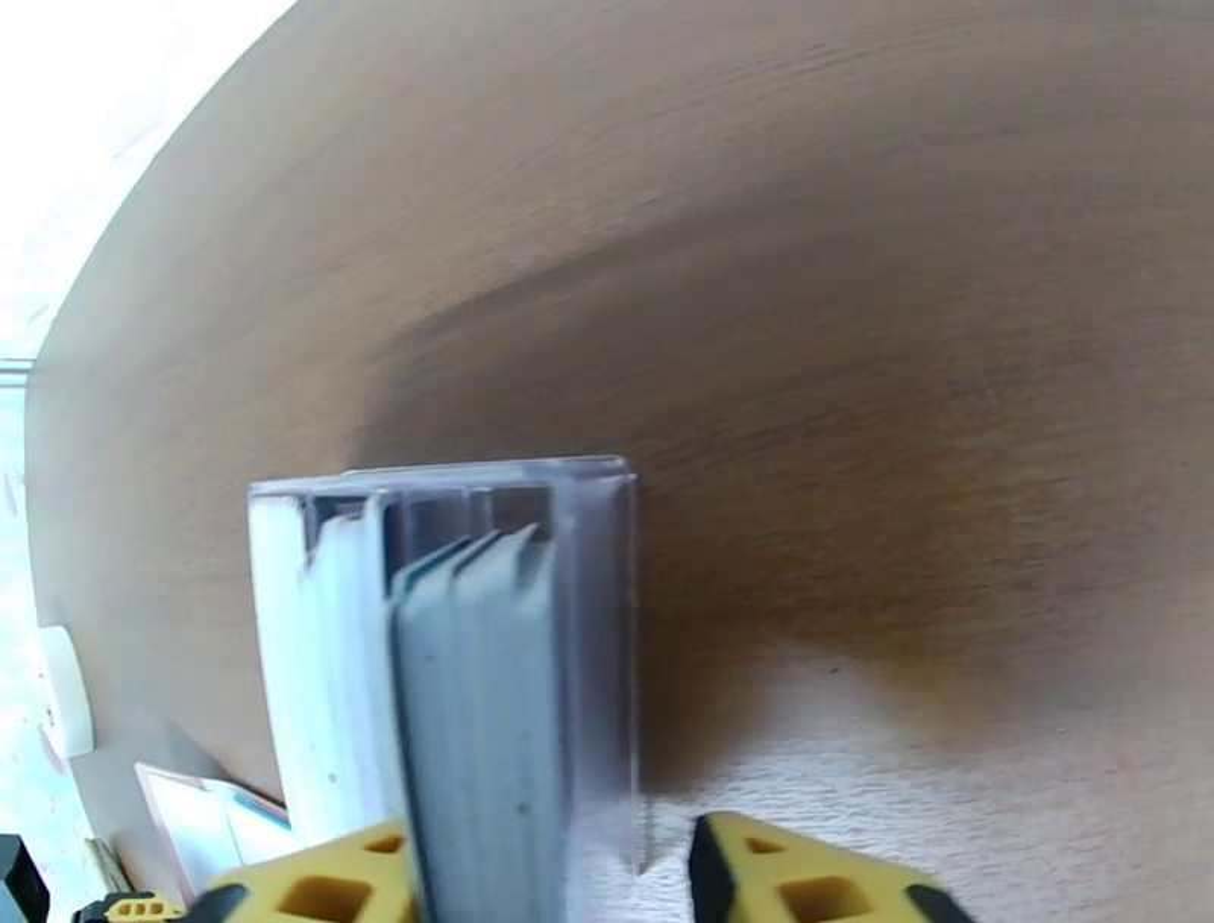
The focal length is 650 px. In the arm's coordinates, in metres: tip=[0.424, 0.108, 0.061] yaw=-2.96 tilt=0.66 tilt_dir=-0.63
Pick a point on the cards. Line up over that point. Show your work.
Cards: at (471, 715)
Going straight down, the gripper lands at: (716, 724)
Error right in the image: about -0.001 m
Error up in the image: about 0.028 m
Image right, in the arm's axes = (cos(yaw), sin(yaw)) = (cos(-2.96), sin(-2.96)) = (-0.984, -0.181)
Image up, in the arm's axes = (-sin(yaw), cos(yaw)) = (0.181, -0.984)
Move = error right * image right + error up * image up = -0.001 * (-0.984, -0.181) + 0.028 * (0.181, -0.984) = (0.006, -0.027) m
New position = tip + move = (0.424, 0.108) + (0.006, -0.027) = (0.430, 0.081) m
Distance to move = sqrt(0.006^2 + (-0.027)^2) = 0.028 m
Lined up already (within 0.02 m)? 0.028 >= 0.02, so no
